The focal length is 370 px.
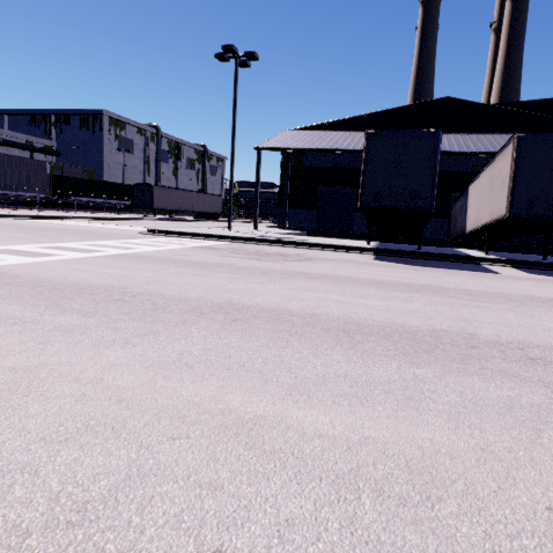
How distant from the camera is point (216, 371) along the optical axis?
3.03 meters

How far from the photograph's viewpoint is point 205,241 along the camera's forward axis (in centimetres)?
1649

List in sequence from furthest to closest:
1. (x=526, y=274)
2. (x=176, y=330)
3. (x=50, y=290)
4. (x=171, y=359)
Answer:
1. (x=526, y=274)
2. (x=50, y=290)
3. (x=176, y=330)
4. (x=171, y=359)

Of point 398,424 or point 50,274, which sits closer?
point 398,424

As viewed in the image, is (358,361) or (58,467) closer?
(58,467)

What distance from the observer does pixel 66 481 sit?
5.91 ft

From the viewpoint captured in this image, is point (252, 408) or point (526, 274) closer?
point (252, 408)

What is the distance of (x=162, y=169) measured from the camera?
7496cm

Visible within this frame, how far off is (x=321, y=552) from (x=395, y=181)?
1274 centimetres

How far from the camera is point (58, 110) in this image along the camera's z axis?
61232mm

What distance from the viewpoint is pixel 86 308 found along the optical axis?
4.73 metres

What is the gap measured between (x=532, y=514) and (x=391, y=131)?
42.8 feet

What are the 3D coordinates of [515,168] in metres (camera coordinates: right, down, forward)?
(8.00, -3.62, 11.61)

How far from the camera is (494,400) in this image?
2.68 m

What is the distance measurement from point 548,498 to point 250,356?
2289 millimetres

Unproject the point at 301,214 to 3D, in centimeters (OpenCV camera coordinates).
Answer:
(213, -510, 3005)

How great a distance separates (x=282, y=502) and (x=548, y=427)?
1890 mm

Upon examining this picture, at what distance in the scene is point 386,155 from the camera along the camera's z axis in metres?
12.7

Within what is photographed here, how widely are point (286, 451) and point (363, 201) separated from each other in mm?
12020

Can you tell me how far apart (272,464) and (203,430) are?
497 millimetres

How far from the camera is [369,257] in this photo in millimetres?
13648

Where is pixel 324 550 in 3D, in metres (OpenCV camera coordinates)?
(0.19, 1.05, 1.45)

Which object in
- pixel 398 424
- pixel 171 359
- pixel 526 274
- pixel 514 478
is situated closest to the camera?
pixel 514 478
